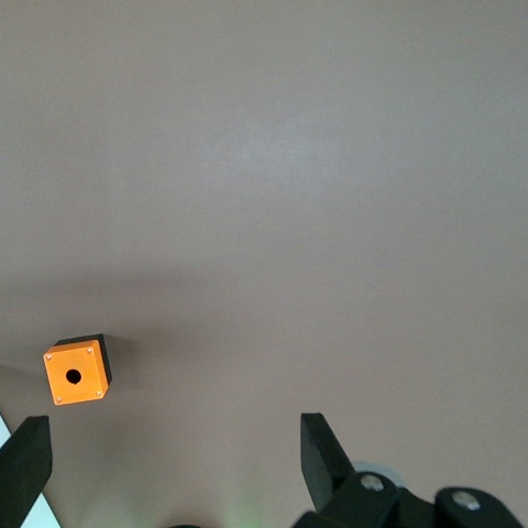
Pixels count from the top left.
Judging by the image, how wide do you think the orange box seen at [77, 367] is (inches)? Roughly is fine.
Approx. 3 inches
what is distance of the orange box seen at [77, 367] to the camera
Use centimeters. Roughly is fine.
Approx. 59 centimeters
